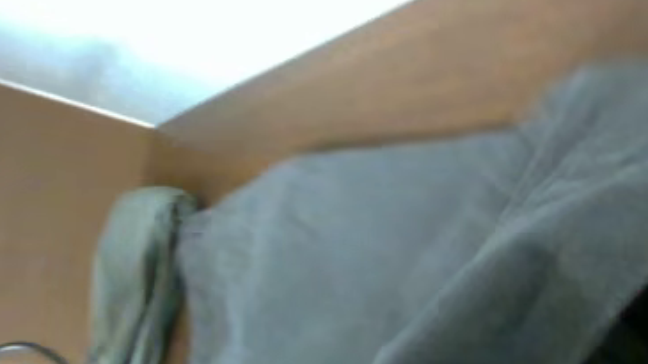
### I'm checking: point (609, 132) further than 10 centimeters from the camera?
yes

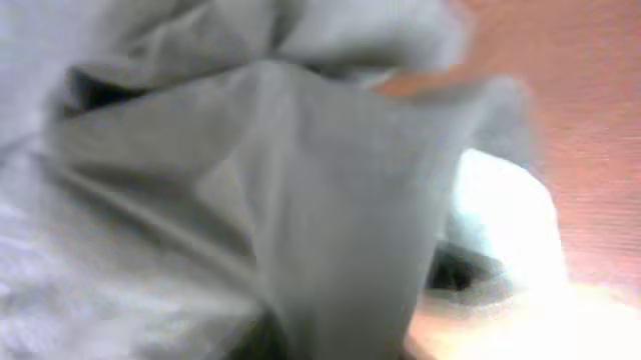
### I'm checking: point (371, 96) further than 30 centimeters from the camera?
no

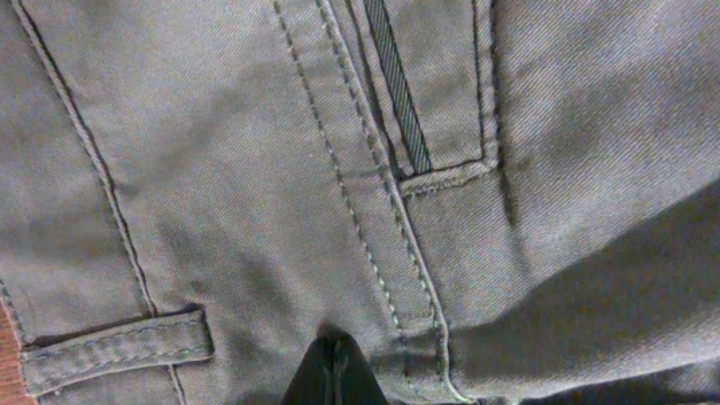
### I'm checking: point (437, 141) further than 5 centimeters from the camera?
yes

